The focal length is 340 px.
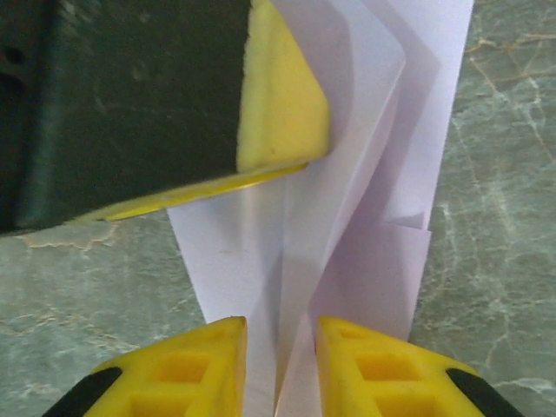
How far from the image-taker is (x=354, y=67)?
0.363 ft

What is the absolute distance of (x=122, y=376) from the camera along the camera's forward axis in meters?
0.062

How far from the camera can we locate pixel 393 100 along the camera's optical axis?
0.341 ft

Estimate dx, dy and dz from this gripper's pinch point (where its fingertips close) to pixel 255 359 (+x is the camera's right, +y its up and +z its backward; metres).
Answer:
(-0.009, -0.014, -0.014)

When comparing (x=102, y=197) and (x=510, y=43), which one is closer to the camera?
(x=102, y=197)

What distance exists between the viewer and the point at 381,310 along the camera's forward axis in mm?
95

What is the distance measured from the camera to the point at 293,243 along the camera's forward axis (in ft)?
0.361

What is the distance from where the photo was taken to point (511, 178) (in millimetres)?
89

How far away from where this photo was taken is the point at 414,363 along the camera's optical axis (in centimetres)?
6.7

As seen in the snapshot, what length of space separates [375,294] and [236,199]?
2.25 inches

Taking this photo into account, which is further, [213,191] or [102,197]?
[213,191]

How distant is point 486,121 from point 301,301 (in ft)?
0.245

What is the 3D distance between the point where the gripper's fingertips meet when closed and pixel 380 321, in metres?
0.027

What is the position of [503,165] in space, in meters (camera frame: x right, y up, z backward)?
(0.059, 0.011, -0.090)

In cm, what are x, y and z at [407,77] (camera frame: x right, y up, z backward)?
(3.9, 3.9, -10.4)

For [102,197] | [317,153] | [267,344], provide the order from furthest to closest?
[267,344] → [317,153] → [102,197]

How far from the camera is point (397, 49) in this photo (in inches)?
4.18

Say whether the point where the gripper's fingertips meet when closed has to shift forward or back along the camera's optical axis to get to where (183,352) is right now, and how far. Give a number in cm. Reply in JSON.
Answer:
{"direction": "back", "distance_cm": 2.2}

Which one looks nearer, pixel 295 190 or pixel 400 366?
pixel 400 366

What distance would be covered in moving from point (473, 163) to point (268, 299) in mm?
73

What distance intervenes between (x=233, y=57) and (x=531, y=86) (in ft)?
0.271

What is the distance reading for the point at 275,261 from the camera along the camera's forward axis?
11.1 cm

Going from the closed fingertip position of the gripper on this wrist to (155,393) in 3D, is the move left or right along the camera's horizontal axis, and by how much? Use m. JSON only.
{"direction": "left", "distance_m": 0.022}

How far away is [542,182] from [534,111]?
2.0 centimetres

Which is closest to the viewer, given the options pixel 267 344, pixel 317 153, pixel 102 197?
pixel 102 197

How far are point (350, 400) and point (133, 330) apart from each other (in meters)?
0.102

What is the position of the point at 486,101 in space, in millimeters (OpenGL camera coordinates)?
(58, 30, -95)
